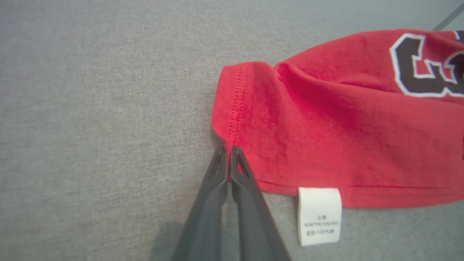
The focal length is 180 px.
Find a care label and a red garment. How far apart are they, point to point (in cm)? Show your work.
Care label: at (319, 206), depth ≈ 10.1 cm
Red garment: at (342, 120), depth ≈ 11.3 cm
Difference across the image ≈ 5.5 cm
Depth difference = 11.3 − 10.1 = 1.2 cm
Total distance = √(difference across the image² + depth difference²) = √(5.5² + 1.2²) = 5.6 cm
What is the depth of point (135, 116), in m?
0.110
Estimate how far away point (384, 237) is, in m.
0.114
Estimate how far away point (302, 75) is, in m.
0.115
